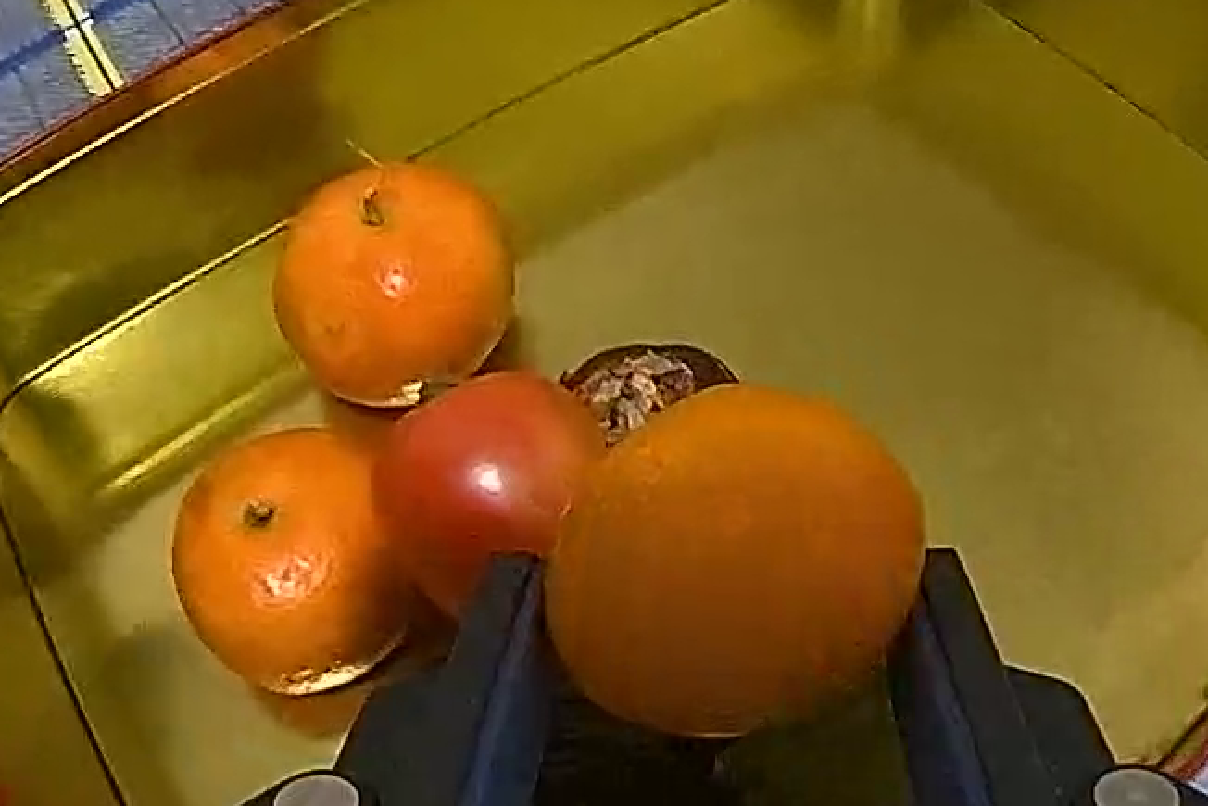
If the red tomato at 484,469 were spun around to face directly away from the orange at 730,577, which side of the picture would it be facing, right or left?
=> left
If you rotated the image a full 360 degrees, which side of the red tomato at 484,469 would the orange at 730,577 be on, left or right?
=> right
